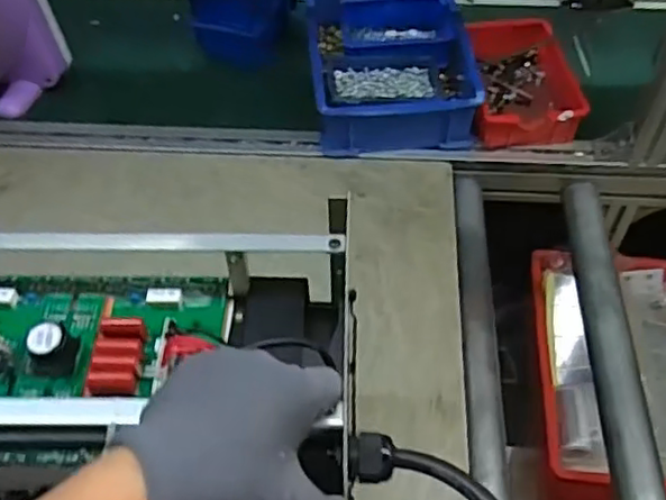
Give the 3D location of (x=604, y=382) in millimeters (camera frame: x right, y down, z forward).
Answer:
(289, 140, 756)

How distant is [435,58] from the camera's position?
3.182 feet

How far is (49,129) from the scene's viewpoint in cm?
99.2

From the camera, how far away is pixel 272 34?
3.423 ft

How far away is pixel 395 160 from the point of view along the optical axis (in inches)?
36.02

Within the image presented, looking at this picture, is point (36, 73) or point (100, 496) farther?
point (36, 73)

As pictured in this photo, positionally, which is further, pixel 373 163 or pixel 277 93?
pixel 277 93

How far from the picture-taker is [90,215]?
901 millimetres

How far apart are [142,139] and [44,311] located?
52.6 centimetres

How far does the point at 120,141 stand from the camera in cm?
96.7

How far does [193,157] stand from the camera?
89.5 cm

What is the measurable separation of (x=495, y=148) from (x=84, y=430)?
669mm

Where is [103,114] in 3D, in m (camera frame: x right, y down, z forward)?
(-0.322, -0.192, 1.003)

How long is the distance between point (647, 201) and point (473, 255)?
303mm

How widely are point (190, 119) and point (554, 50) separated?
51.7cm

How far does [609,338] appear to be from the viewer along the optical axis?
2.561 ft

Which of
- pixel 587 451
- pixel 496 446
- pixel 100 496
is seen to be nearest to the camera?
pixel 100 496

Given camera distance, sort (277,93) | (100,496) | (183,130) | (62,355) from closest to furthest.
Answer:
(100,496), (62,355), (183,130), (277,93)

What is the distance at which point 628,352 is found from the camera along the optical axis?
770mm

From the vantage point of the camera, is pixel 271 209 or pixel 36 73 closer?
pixel 271 209

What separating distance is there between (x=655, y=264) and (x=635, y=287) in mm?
44

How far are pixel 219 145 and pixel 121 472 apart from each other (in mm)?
674

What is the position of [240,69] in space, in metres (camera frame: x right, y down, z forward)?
(-0.134, -0.263, 1.028)
